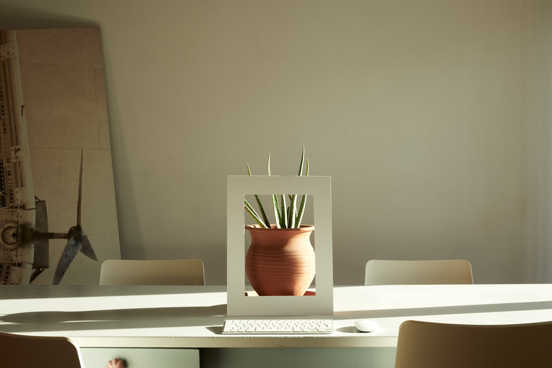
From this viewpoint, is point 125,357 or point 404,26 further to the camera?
point 404,26

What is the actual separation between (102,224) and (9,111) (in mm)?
785

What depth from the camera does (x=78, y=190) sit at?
10.1ft

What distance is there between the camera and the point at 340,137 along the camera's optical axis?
3153mm

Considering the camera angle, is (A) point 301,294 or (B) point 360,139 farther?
(B) point 360,139

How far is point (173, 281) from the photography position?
2.57 metres

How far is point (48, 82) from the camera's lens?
311 cm

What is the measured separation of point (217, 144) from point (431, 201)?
1.24 meters

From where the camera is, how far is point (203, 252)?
10.5ft

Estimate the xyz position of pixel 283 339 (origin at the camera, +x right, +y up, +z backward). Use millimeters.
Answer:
(20, -421, -1537)

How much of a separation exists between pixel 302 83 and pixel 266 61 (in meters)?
0.24

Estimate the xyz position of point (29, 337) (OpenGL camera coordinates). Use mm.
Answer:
(-599, -374, -1389)

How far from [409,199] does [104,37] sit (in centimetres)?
193

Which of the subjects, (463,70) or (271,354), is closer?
(271,354)

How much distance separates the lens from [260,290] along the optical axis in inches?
76.3

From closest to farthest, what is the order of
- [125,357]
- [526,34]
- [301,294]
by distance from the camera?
[125,357]
[301,294]
[526,34]

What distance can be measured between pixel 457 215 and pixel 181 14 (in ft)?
6.22

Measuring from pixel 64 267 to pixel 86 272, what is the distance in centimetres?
12

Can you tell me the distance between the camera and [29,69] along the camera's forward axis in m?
3.11

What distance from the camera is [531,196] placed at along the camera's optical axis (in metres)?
3.09

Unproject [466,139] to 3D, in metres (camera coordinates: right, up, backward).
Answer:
(1.05, 0.24, -3.12)

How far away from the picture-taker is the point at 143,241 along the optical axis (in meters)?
3.21

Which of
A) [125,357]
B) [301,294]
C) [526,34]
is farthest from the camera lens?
[526,34]
